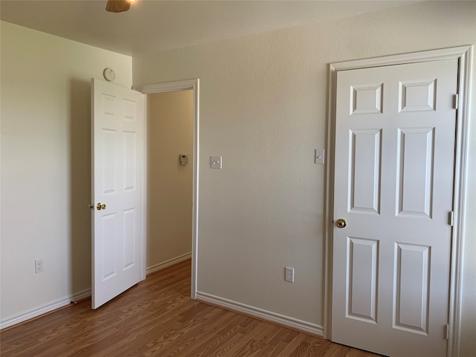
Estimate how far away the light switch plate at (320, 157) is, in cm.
266.8
